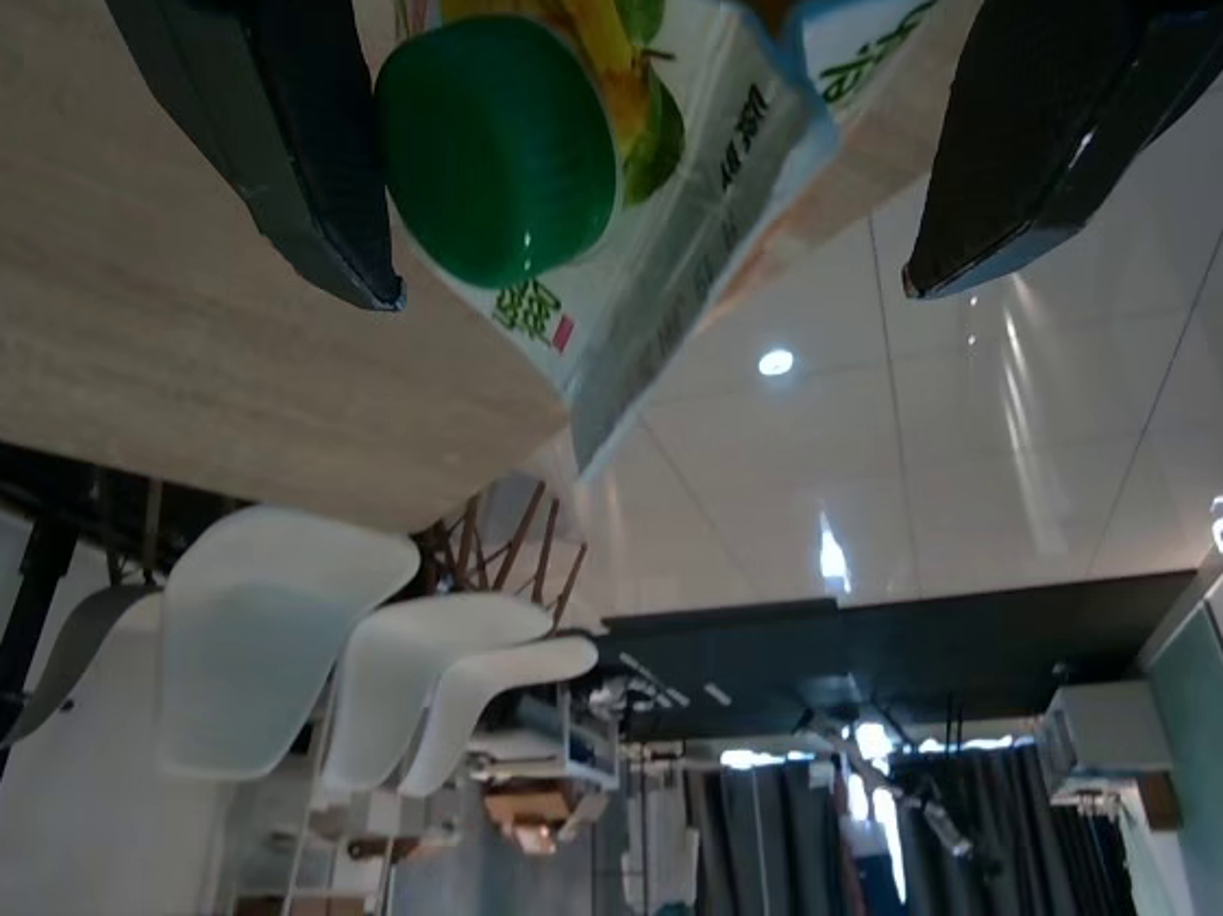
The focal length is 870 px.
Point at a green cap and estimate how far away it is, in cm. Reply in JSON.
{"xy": [490, 112], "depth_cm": 8.5}
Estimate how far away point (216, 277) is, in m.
0.463
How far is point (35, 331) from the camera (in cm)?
50.9
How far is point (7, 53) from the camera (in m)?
0.346
